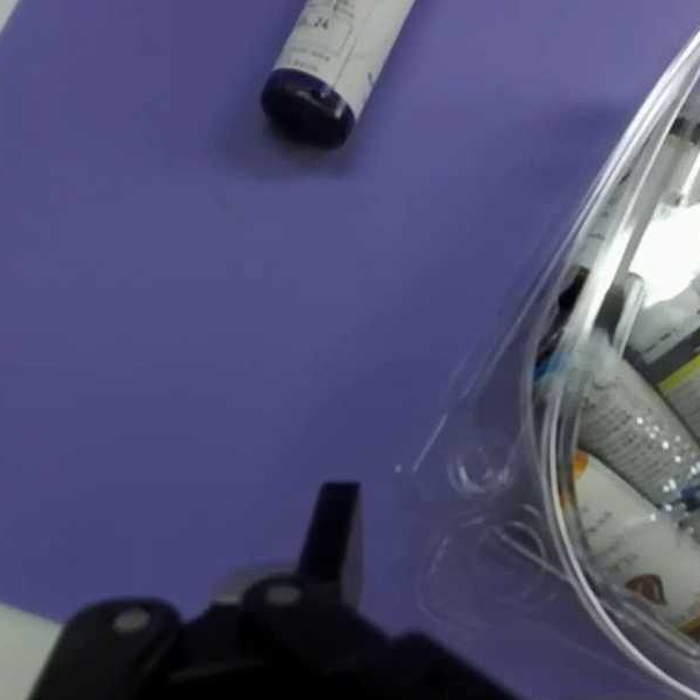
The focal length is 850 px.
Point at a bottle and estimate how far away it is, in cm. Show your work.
Location: (323, 77)
Edge pixels: (288, 39), (376, 80)
Apparent span = sqrt((376 - 288)**2 + (80 - 39)**2) = 97 px
True span ~ 2.3 cm
Depth = focal length * true span / apparent span = 850 * 2.3 / 97 = 20.2 cm
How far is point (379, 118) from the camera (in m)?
0.235
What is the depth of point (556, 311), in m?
0.228
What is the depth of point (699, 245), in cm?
23.8
